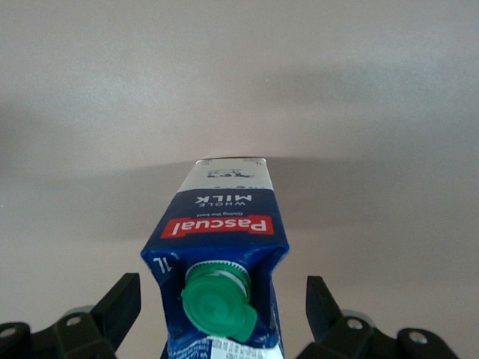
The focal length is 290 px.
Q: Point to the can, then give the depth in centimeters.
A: Can not visible.
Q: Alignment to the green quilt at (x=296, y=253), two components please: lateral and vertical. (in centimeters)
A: No green quilt in this image.
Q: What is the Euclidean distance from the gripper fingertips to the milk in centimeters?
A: 4.3 cm.
